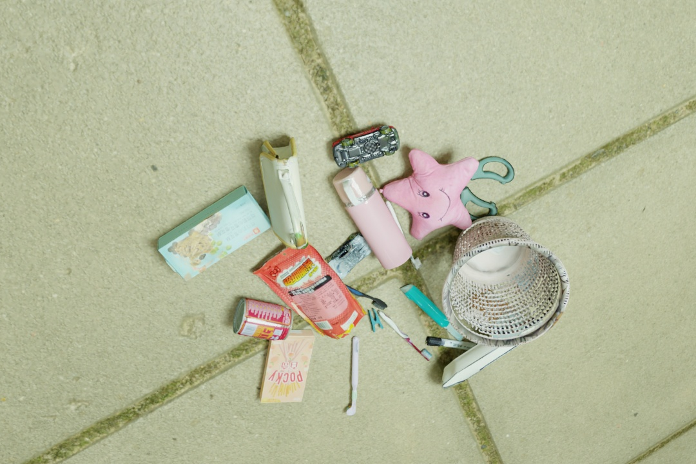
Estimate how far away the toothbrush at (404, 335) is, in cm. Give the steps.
Edge pixels: (375, 310), (431, 358)
Real span across the line of sight ≈ 15.5 cm
Span in pixels = √((431 - 375)² + (358 - 310)²) = 74 px
Focal length ≈ 590 px
Depth = focal length × real span / span in pixels = 590 × 15.5 / 74 = 123.6 cm
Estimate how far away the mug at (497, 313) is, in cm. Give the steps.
Edge pixels: (479, 318), (525, 317)
Real span across the line of sight ≈ 9.6 cm
Span in pixels = √((525 - 479)² + (318 - 317)²) = 46 px
Depth = focal length × real span / span in pixels = 590 × 9.6 / 46 = 123.1 cm
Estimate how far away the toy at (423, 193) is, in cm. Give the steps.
Edge pixels: (380, 191), (479, 163)
Real span across the line of sight ≈ 19.0 cm
Span in pixels = √((479 - 380)² + (191 - 163)²) = 103 px
Depth = focal length × real span / span in pixels = 590 × 19.0 / 103 = 108.8 cm
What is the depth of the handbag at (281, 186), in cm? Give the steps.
Edge pixels: (289, 137), (303, 247)
Real span across the line of sight ≈ 17.8 cm
Span in pixels = √((303 - 289)² + (247 - 137)²) = 111 px
Depth = focal length × real span / span in pixels = 590 × 17.8 / 111 = 94.6 cm
